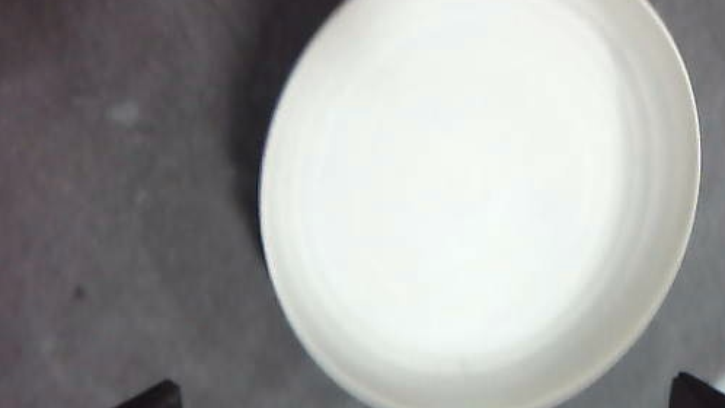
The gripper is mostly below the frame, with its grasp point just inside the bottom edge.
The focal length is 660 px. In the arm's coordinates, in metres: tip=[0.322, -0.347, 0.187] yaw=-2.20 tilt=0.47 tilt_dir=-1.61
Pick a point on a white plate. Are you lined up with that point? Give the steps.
White plate: pixel (481, 181)
Spot straight below the gripper: (288, 280)
Error right in the picture ≈ 0.088 m
Error up in the picture ≈ 0.037 m
Picture right, in the arm's axes = (cos(yaw), sin(yaw)) = (cos(-2.20), sin(-2.20)) = (-0.589, -0.808)
Picture up, in the arm's axes = (-sin(yaw), cos(yaw)) = (0.808, -0.589)
Move = error right × picture right + error up × picture up = 0.088 × (-0.589, -0.808) + 0.037 × (0.808, -0.589) = (-0.022, -0.093) m
Goal = tip + move = (0.322, -0.347) + (-0.022, -0.093) = (0.300, -0.440) m
Distance to move = √((-0.022)² + (-0.093)²) = 0.096 m
Lined up (within 0.02 m)? 0.096 ≥ 0.02, so no
